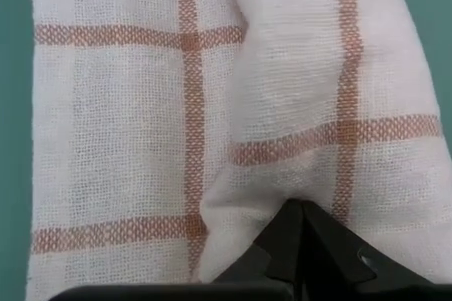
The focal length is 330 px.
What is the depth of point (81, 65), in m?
0.106
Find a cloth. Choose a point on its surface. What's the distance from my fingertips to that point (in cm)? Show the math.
Where the fingertips would meet: pixel (298, 220), depth ~ 11.0 cm
Cloth: pixel (247, 130), depth ~ 9.6 cm
Ahead = object depth - fingertip depth = 9.6 - 11.0 = -1.4 cm
Right of the fingertips ~ -1.6 cm
Down from the fingertips ~ -2.9 cm
Distance = sqrt(ahead**2 + right**2 + down**2) = sqrt((-1.4)**2 + (-1.6)**2 + (-2.9)**2) = 3.6 cm
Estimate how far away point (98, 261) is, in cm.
10.1
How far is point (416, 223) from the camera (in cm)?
9.7
